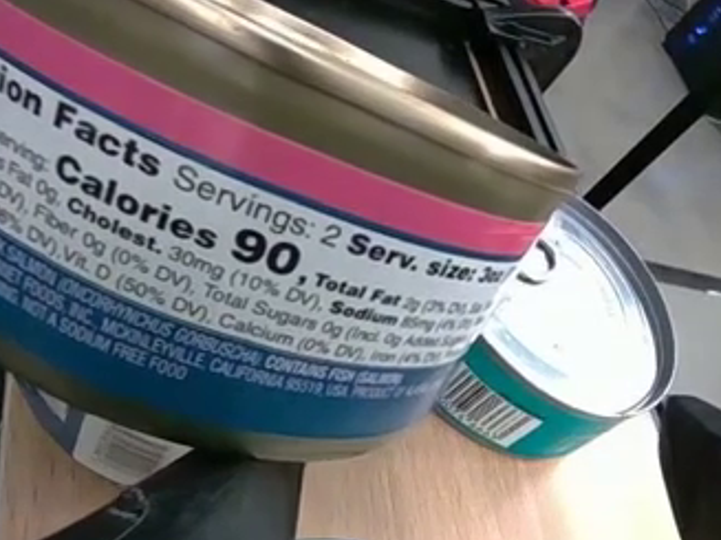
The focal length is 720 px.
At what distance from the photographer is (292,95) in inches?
2.55

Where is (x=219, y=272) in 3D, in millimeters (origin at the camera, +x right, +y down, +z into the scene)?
(-13, 0, 71)

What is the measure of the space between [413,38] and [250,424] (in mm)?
355

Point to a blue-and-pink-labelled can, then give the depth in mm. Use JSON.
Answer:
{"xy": [237, 208], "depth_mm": 69}

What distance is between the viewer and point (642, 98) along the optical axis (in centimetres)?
258.0

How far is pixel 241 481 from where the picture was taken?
78 mm

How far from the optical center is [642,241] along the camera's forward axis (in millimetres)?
2033

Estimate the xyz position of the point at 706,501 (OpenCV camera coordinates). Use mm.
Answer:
(44, 29, 86)

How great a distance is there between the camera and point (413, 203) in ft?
0.23

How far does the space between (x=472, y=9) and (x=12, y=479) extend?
351mm

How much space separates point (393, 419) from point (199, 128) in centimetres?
4.2

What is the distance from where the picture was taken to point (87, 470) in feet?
0.50

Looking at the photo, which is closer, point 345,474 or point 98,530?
point 98,530

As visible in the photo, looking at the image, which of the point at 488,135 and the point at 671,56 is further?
the point at 671,56

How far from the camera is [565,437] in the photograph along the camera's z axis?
0.632 ft

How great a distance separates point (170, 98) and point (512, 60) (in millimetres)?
371

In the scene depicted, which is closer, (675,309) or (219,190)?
(219,190)

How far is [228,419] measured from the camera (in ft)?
0.26
